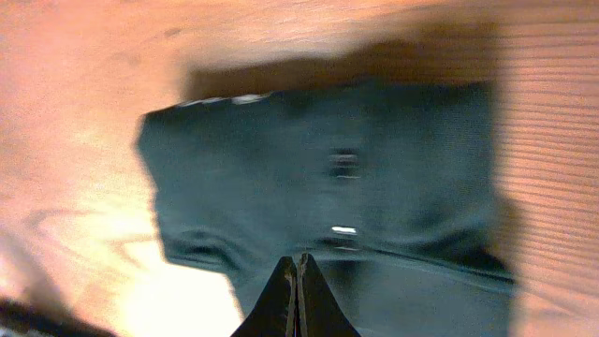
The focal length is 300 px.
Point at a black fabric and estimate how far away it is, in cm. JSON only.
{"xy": [335, 172], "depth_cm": 16.6}
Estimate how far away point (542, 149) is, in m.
0.162
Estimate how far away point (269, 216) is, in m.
0.186
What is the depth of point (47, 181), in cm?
28.9
